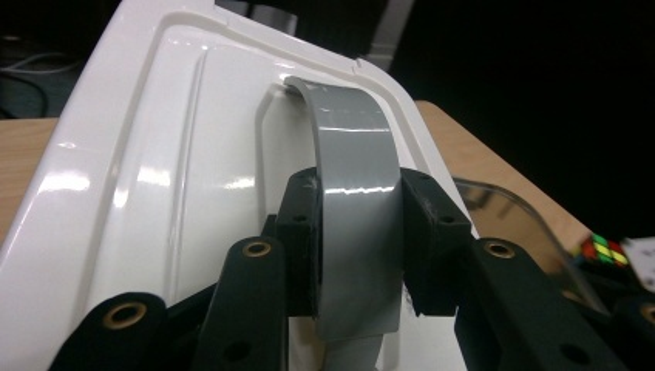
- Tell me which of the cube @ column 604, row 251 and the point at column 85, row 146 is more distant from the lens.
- the cube @ column 604, row 251
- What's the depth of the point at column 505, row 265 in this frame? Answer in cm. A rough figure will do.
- 7 centimeters
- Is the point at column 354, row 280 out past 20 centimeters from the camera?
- no
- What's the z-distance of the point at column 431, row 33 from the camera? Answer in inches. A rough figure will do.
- 45 inches
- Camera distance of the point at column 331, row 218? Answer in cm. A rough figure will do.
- 9 centimeters
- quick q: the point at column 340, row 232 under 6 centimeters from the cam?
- no
